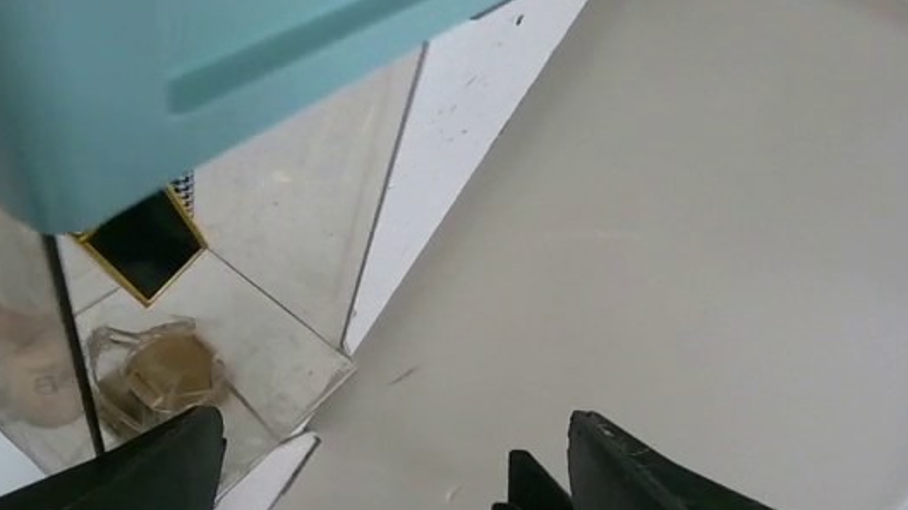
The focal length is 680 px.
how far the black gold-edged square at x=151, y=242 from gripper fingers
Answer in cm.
6.9

